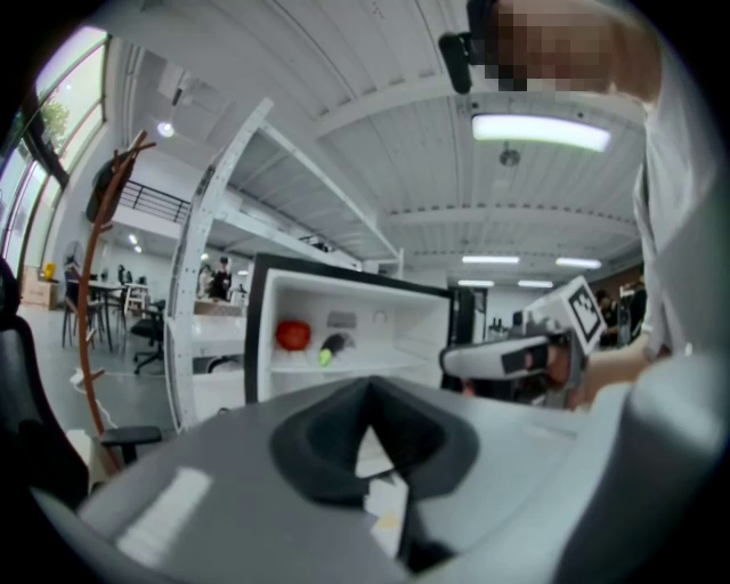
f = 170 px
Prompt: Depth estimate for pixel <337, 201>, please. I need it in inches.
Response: Around 39.3 in

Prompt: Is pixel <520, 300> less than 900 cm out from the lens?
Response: Yep

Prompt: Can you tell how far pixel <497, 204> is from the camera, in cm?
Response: Around 202.8 cm

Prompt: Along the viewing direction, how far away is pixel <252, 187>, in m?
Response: Around 0.863 m

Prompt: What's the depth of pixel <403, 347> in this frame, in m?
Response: Around 0.491 m

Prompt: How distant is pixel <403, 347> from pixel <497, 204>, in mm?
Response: Around 2806 mm

